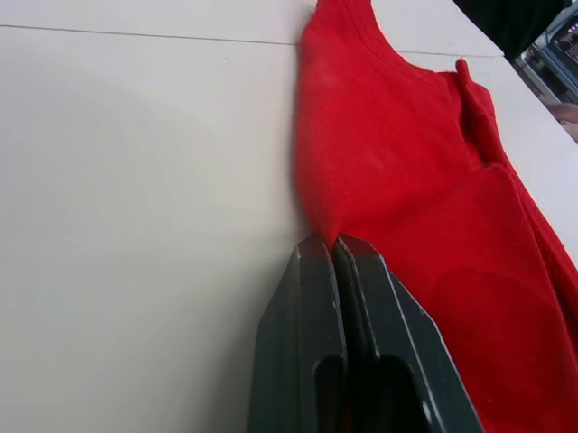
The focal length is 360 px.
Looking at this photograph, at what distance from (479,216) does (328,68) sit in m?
0.08

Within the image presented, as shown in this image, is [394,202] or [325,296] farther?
[394,202]

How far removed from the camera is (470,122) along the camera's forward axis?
0.20 meters

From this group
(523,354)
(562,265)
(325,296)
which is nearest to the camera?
(325,296)

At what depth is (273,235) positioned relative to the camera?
10.3 cm

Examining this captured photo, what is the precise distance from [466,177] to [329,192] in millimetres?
82

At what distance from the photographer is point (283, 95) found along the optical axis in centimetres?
15.6

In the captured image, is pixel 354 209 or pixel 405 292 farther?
pixel 354 209

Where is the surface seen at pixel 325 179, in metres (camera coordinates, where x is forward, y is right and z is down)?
(0.098, 0.010, -0.010)

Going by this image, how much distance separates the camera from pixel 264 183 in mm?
113

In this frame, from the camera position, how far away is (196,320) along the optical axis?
0.08 m

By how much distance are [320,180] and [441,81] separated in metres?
0.15

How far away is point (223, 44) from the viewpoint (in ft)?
0.49

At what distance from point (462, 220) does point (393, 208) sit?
2.8cm

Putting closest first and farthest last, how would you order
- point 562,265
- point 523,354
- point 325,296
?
point 325,296
point 523,354
point 562,265

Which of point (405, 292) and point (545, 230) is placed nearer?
point (405, 292)

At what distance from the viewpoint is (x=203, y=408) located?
0.07 m

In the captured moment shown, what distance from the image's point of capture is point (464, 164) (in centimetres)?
15.6

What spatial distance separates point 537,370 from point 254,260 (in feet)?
0.25

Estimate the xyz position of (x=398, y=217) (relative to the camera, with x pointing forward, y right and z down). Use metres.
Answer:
(0.111, 0.035, 0.001)

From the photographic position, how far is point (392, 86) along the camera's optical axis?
174mm

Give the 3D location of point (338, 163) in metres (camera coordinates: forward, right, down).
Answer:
(0.106, 0.015, -0.015)

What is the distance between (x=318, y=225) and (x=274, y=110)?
0.221ft
